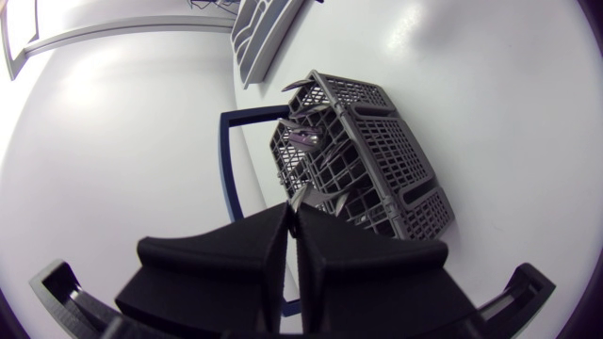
Depth of point x=229, y=47 from the viewer in centimeters? Reply in plain English.
Measured from the camera, point x=229, y=47 is 112.5 cm away.
Tell which is farther away: point x=391, y=245 or point x=193, y=137. Reply in plain English.
For point x=391, y=245 versus point x=193, y=137, the deeper object is point x=193, y=137.
Verify: point x=212, y=30 has smaller depth from the camera than point x=410, y=136.
nope
Which of point x=168, y=116 and point x=292, y=266 is at the front, depth-wise? Reply in plain English.
Of point x=292, y=266 and point x=168, y=116, the one nearer the lens is point x=292, y=266.
If you stretched a string from point x=229, y=47 straight to point x=292, y=266, how long would it be in centimeters? Reply in plain English.
As the crow flies, point x=229, y=47 to point x=292, y=266 is 117.6 cm.
